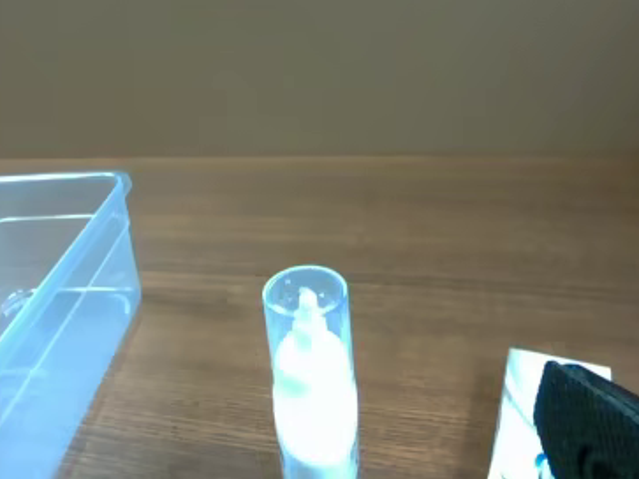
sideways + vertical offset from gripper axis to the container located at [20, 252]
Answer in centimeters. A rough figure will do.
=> Move the gripper 20 cm left and 16 cm down.
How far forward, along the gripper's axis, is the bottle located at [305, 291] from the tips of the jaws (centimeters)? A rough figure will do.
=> 9 cm ahead.
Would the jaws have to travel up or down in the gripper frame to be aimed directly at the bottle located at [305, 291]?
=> In the tool frame, the vertical direction toward the bottle located at [305, 291] is down.
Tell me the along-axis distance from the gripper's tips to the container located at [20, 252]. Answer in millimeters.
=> 293 mm more.
